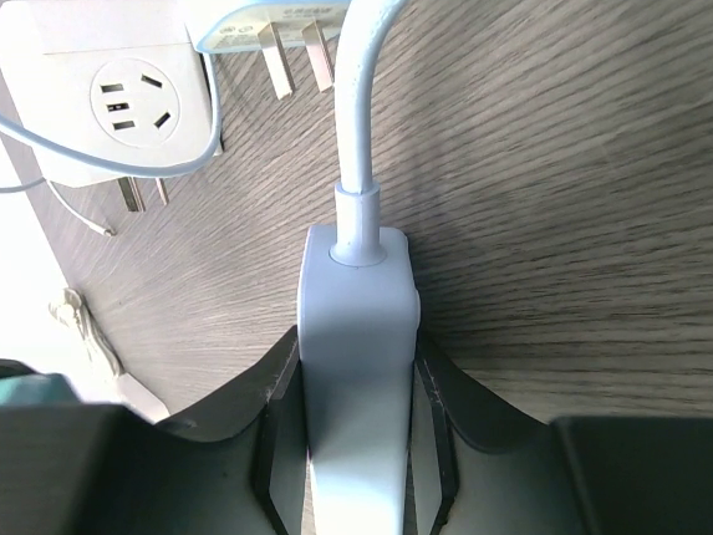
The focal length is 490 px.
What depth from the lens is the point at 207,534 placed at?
0.172 ft

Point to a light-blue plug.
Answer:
(271,19)

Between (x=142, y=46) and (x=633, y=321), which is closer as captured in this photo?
(x=633, y=321)

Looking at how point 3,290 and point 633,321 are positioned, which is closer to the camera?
point 633,321

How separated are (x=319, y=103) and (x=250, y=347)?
0.509ft

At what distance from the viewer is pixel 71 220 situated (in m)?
0.551

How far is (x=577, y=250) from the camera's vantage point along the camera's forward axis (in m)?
0.101

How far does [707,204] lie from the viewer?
8.0 cm

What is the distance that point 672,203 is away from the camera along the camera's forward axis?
0.084 m

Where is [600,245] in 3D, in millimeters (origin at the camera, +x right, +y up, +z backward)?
(49, 4, -96)

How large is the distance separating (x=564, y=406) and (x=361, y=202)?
0.070 m

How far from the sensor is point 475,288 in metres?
0.126

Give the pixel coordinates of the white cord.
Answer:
(355, 106)

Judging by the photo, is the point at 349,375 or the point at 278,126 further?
the point at 278,126

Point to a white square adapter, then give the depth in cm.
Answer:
(110,100), 17.3 cm

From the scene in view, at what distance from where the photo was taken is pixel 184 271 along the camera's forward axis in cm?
30.5

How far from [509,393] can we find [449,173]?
6.1 centimetres

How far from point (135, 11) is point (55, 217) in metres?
0.557

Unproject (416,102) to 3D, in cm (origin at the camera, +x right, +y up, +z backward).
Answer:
(1.5, 4.1, -12.0)

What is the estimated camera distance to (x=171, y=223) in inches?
11.52
